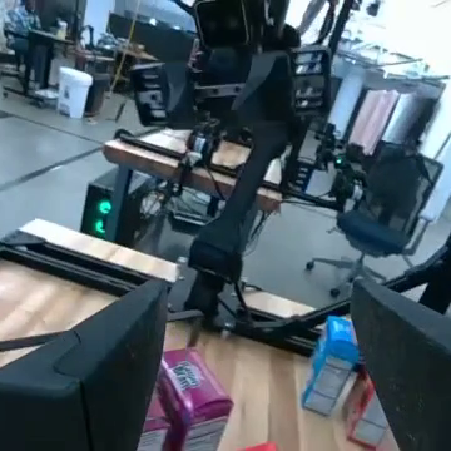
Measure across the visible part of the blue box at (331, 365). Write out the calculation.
True span ≈ 5.8 cm
Opposite edges: (312, 358), (349, 373)
Span in pixels = √((349 - 312)² + (373 - 358)²) = 40 px
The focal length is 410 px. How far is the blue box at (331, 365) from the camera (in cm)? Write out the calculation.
Distance = focal length × true span / span in pixels = 410 × 5.8 / 40 = 59.5 cm
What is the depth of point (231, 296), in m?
0.765
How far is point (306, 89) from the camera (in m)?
0.362
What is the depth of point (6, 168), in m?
3.375
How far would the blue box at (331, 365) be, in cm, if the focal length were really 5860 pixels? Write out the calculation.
Distance = focal length × true span / span in pixels = 5860 × 5.8 / 40 = 849.7 cm
